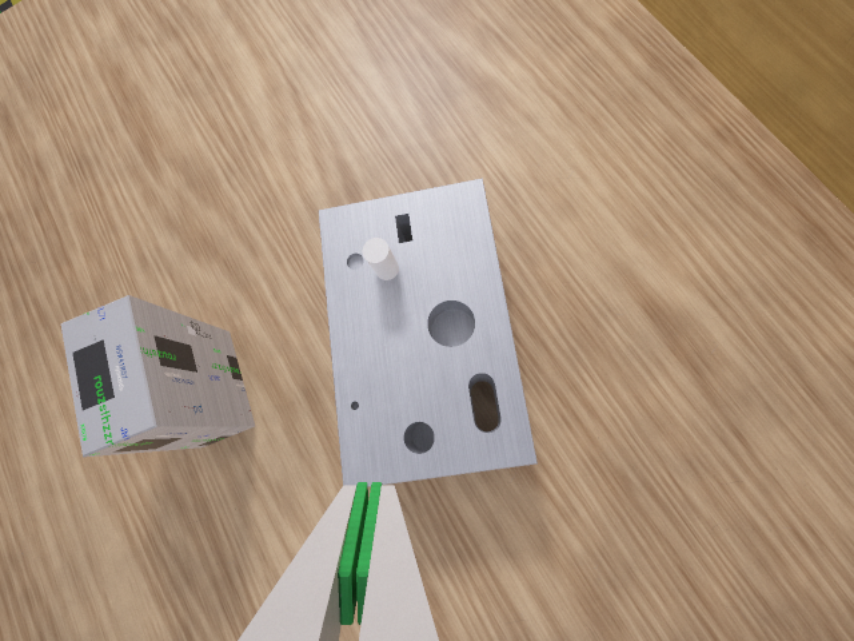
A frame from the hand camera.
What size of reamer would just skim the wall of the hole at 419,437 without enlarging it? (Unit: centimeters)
1.7 cm

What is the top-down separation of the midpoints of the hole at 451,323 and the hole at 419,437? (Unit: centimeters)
6.7 cm

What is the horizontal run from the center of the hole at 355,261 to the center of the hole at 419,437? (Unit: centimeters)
11.3 cm

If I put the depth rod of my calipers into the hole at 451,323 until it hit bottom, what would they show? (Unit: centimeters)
2.1 cm

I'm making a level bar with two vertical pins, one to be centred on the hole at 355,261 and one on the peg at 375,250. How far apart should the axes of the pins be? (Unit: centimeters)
2.1 cm

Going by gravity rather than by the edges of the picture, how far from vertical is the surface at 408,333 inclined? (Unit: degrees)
90 deg

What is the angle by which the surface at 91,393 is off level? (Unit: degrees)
0 deg

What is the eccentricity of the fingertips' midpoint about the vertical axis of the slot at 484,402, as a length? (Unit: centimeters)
3.8 cm

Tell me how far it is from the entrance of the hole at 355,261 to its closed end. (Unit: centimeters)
0.4 cm

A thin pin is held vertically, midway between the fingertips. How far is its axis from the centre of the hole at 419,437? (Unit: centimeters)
1.5 cm

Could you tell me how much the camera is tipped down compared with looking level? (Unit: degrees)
75 deg

